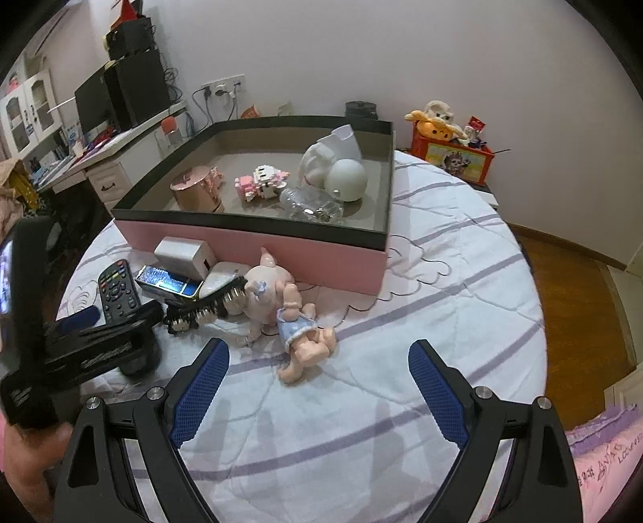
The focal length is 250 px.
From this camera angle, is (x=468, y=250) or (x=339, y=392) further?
(x=468, y=250)

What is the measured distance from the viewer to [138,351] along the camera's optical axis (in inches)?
5.03

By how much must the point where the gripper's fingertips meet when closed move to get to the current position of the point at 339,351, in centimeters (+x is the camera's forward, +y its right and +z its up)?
(2.7, 1.4, -1.3)

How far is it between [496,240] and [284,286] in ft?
0.722

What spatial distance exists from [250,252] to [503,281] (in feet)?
0.720

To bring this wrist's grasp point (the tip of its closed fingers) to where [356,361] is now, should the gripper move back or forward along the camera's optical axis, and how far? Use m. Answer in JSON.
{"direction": "forward", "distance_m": 0.022}

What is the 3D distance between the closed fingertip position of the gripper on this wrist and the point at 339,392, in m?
0.038

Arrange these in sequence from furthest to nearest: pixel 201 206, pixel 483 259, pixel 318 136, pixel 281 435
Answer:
pixel 318 136, pixel 201 206, pixel 483 259, pixel 281 435

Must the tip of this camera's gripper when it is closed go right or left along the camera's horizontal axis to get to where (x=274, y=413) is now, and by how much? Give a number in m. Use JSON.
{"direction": "left", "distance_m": 0.027}

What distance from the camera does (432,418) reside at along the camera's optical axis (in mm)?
122

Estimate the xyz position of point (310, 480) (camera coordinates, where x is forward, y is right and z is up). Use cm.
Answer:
(10.5, -0.3, -11.6)

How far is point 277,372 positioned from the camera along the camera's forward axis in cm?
15.0

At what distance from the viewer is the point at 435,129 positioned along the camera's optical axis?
702 mm

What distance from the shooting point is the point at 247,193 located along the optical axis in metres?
0.243

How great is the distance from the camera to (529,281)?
17.8 centimetres

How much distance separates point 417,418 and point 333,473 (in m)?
0.059

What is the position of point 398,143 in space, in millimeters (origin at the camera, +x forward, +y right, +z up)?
(1010, 384, 627)

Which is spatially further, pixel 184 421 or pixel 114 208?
pixel 114 208

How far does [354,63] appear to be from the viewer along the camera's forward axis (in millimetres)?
747

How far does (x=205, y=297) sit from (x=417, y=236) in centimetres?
18.6

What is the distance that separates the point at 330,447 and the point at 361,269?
115mm

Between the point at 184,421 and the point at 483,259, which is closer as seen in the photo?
the point at 184,421

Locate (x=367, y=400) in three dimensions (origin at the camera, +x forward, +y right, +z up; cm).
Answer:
(13.5, 3.1, -7.5)

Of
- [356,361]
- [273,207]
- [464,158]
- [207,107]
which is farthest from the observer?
[207,107]

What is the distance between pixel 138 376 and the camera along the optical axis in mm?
145

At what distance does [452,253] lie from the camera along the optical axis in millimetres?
201

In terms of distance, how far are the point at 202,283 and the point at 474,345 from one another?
21.5 centimetres
